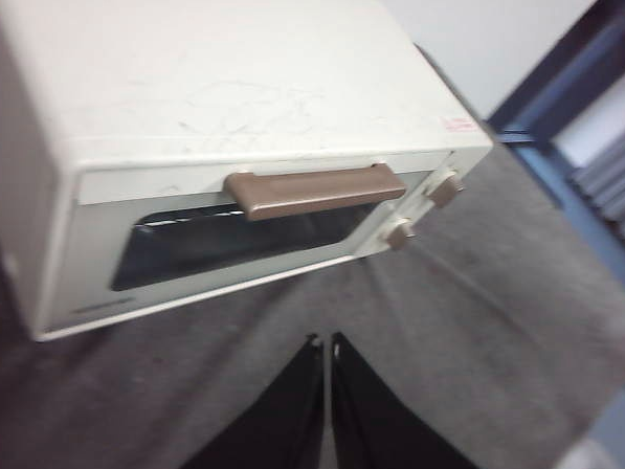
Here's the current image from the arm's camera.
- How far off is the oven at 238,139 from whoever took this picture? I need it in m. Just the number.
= 0.258
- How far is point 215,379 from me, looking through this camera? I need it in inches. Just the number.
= 15.4
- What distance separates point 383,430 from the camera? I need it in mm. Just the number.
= 75
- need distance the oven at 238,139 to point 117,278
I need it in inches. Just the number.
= 4.9
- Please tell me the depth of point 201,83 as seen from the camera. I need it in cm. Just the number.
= 27.1
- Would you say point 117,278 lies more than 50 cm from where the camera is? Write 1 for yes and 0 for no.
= 0
